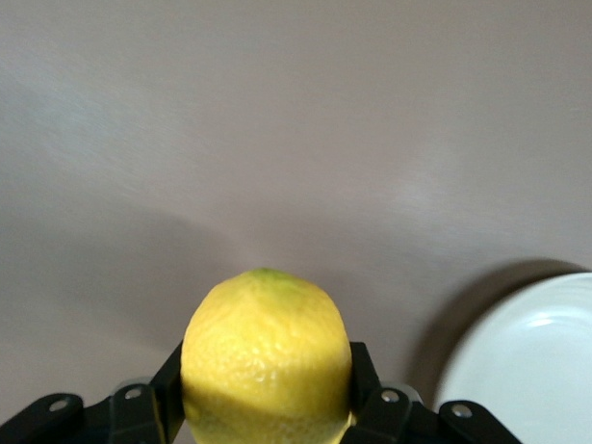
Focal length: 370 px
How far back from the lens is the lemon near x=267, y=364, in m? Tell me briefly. Measured from the camera, the lemon near x=267, y=364 is 0.108 meters away.
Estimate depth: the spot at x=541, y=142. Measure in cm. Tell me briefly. In this image, the depth of the spot at x=541, y=142 is roughly 24.7 centimeters.
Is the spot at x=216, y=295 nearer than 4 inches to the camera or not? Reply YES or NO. NO
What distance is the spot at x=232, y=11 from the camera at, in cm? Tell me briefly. The spot at x=232, y=11 lies at roughly 21.5 centimeters from the camera.
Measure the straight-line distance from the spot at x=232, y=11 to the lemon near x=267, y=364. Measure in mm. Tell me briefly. The spot at x=232, y=11 and the lemon near x=267, y=364 sit about 197 millimeters from each other.
